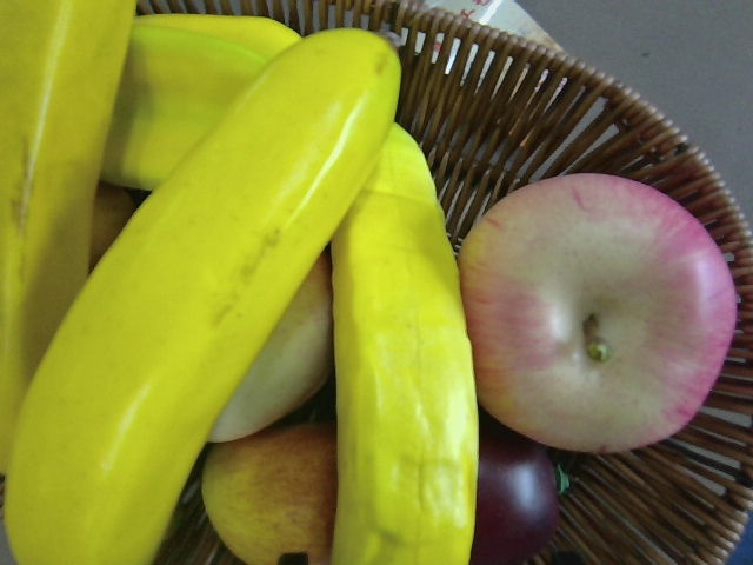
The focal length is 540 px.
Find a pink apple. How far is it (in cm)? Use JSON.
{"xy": [600, 299], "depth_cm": 14.4}
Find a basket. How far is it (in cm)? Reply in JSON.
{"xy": [506, 112], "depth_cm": 19.7}
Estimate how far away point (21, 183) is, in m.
0.124
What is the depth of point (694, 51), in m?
0.215
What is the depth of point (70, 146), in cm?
13.5
